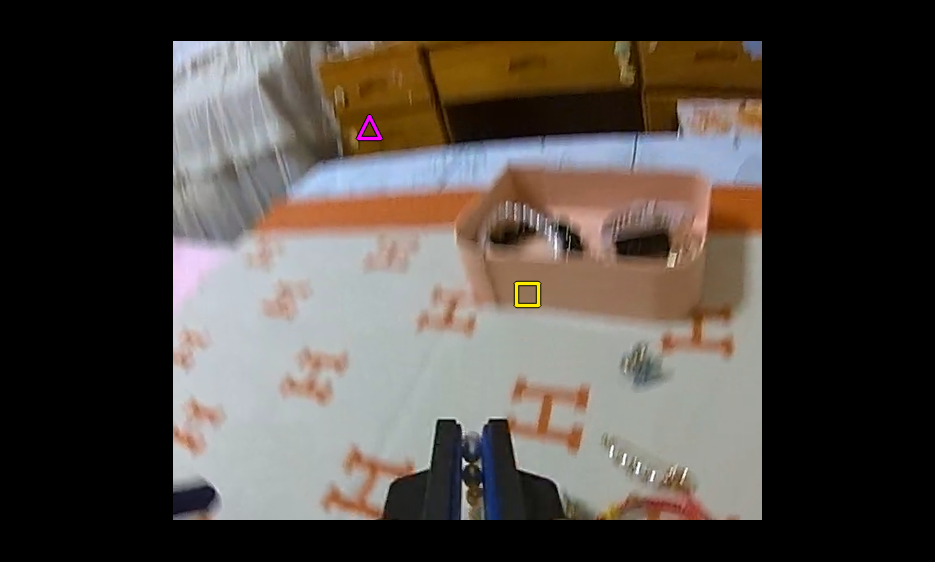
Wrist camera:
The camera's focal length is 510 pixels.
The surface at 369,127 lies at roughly 131.7 cm from the camera.
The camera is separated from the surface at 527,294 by 33.8 cm.
